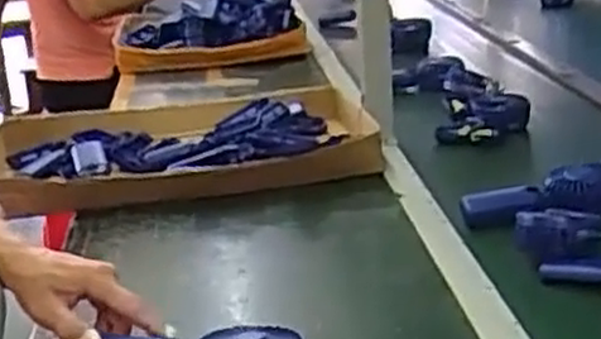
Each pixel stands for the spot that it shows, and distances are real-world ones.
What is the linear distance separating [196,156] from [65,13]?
1.23 meters

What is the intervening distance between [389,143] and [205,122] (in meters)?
0.29

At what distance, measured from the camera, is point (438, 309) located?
82.5 centimetres

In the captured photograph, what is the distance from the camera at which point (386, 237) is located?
99.9cm

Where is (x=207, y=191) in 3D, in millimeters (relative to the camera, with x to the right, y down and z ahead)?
(-112, 27, 1103)

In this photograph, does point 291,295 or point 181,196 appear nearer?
point 291,295

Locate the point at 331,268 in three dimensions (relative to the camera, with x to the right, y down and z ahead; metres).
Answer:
(0.032, 0.103, 0.941)

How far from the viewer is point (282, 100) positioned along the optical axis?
53.23 inches

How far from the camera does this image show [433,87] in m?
1.54

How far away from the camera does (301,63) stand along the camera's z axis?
1787mm

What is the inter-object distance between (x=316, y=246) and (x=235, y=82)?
73.6cm

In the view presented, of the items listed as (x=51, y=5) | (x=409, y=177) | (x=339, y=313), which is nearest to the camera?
(x=339, y=313)

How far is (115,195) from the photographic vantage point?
3.655ft

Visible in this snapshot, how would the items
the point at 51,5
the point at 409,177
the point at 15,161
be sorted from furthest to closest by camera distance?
the point at 51,5, the point at 15,161, the point at 409,177

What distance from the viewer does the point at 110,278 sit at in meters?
0.74

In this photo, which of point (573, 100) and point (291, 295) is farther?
point (573, 100)

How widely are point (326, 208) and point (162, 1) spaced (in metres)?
1.26

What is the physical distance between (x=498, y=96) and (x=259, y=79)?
18.61 inches

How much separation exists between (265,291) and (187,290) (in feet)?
0.26

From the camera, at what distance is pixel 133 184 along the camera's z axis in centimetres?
111.0

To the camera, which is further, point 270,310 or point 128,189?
point 128,189

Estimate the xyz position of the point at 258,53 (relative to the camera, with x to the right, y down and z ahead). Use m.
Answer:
(-0.082, -0.224, 1.781)

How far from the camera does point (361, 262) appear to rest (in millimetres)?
947
